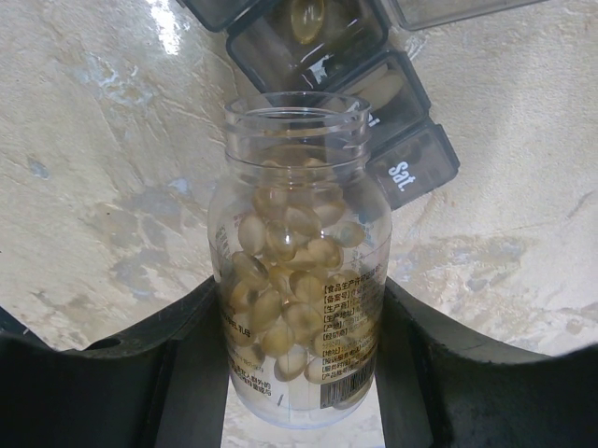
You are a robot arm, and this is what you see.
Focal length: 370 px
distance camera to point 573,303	25.2 centimeters
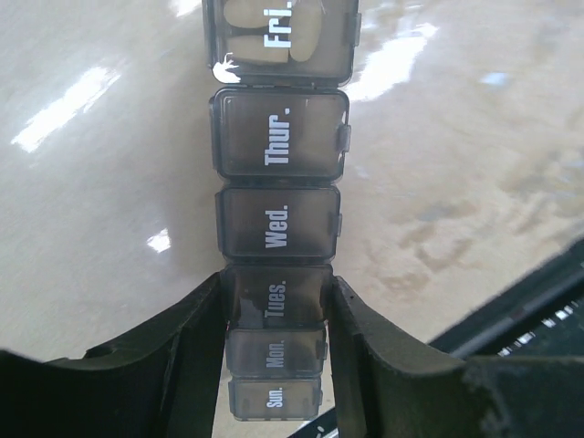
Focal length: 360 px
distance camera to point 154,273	15.0 centimeters
